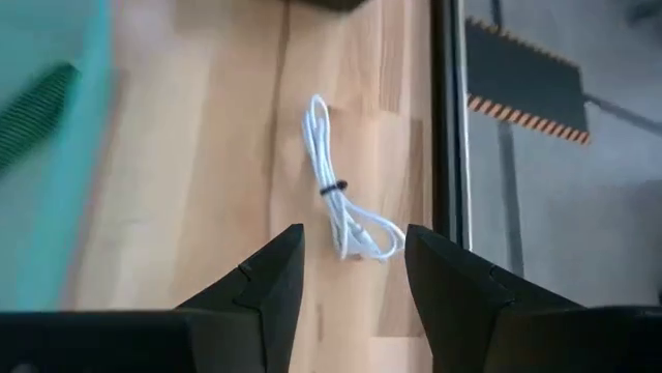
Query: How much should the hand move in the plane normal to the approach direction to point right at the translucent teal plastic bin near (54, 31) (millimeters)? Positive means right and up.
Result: [-172, 70]
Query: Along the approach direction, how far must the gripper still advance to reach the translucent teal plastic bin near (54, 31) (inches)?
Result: 4.7
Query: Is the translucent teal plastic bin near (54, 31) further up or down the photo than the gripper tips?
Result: up
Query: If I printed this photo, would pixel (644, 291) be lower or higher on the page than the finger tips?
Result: lower
